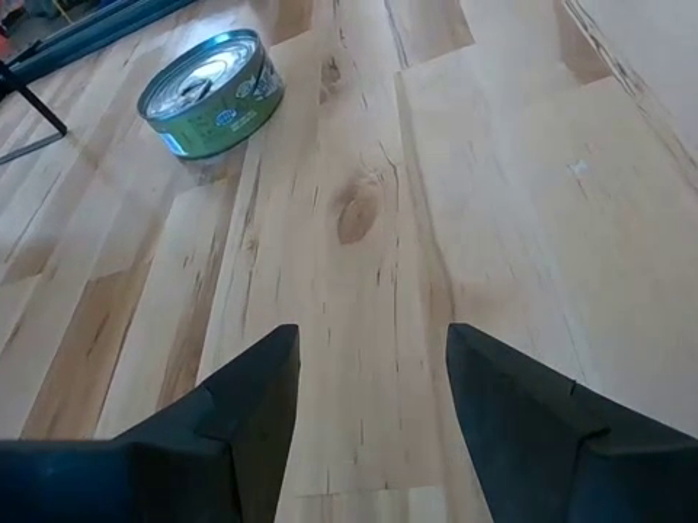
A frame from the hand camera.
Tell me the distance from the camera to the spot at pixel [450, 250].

About 17 cm.

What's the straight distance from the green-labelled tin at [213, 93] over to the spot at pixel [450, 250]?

My estimate is 16 cm.

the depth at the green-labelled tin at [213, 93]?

Somewhere near 25 cm.

